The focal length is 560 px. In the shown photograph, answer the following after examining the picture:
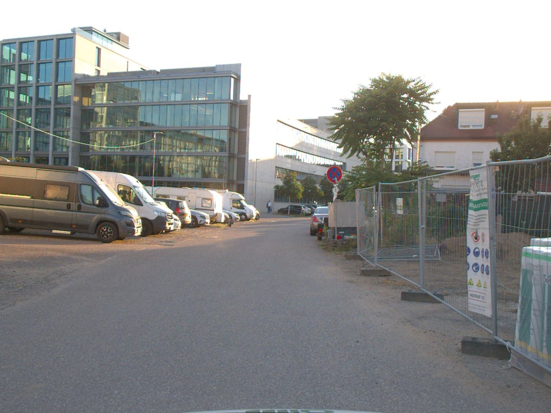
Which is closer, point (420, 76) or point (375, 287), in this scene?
point (375, 287)

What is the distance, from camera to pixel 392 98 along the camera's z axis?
67.5ft

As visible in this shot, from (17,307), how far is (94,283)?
7.63 feet

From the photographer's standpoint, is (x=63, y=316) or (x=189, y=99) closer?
(x=63, y=316)

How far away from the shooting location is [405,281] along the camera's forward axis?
11507 millimetres

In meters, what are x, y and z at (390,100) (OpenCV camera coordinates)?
(4.24, -3.74, 20.62)

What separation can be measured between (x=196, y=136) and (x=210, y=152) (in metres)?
3.21

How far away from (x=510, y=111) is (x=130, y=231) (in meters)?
30.5

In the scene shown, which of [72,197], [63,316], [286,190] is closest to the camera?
[63,316]

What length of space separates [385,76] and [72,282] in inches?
608

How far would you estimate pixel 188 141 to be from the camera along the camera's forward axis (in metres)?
77.9

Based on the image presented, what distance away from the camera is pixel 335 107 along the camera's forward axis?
69.9 feet

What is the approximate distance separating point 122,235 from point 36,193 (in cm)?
337

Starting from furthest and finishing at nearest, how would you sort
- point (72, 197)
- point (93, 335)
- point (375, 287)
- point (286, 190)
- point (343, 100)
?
point (286, 190), point (343, 100), point (72, 197), point (375, 287), point (93, 335)

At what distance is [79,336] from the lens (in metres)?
6.23

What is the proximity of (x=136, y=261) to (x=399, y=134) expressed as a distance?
10.9 metres

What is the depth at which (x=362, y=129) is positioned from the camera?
20.8 metres

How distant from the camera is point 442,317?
25.9 feet

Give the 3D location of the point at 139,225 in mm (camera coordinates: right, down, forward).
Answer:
(-5116, 679, 20742)

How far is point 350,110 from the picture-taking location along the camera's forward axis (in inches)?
828

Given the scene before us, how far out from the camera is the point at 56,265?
12319 millimetres

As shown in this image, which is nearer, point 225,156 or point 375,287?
point 375,287

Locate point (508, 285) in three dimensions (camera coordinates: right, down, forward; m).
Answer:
(2.37, 0.77, 5.73)
